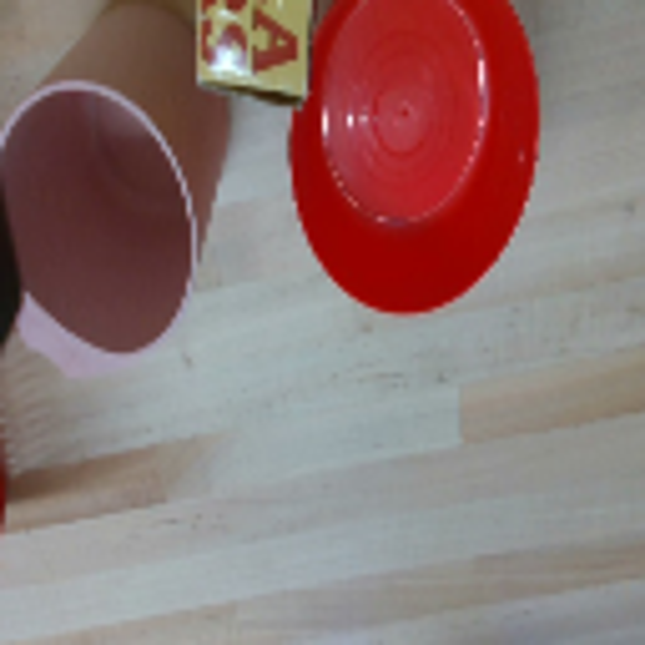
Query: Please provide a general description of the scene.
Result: A pink cup lies on its side on a light wooden surface, beside a round, glossy red dish. Part of a yellow box with red lettering is visible between them at the top edge. Much of the lower part of the surface is empty.
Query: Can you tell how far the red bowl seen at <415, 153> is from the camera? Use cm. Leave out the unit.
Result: 35.0
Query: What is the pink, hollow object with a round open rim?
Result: A pink cup
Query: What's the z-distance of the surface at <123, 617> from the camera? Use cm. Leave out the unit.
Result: 47.4
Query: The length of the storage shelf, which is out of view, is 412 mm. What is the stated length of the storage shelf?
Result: The stated length of the storage shelf is 412 mm.
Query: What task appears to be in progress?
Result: Possibly handling or sorting tabletop items, though this is unclear
